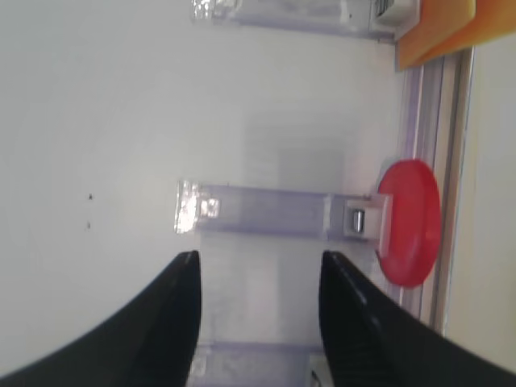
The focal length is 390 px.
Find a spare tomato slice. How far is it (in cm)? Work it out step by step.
Pixel: (409, 222)
Edges: (409, 160), (410, 288)
Size in the image = √((410 - 409)² + (288 - 160)²) = 128 px
True size ≈ 7.9 cm
Distance = focal length · true size / size in the image = 390 · 7.9 / 128 = 24.1 cm
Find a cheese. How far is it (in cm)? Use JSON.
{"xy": [439, 29], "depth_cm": 23.6}
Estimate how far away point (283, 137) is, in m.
0.297
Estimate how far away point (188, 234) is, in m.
0.294
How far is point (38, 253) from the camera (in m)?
0.287
